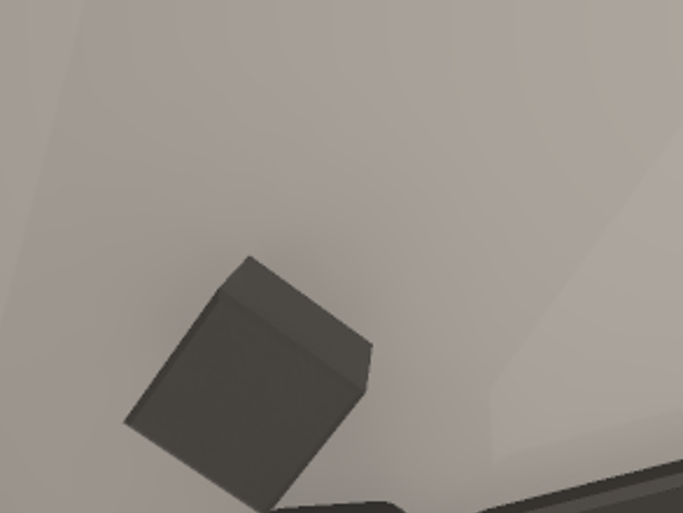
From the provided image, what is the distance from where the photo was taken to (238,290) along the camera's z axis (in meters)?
0.135

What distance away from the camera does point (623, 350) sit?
0.155 meters

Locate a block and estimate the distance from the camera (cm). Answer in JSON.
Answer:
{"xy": [255, 388], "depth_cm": 13.2}

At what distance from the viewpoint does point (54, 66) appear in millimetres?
153

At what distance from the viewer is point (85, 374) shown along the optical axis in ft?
0.539

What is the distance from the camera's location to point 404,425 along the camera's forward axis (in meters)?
0.161

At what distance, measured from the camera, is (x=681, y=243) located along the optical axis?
15.0cm
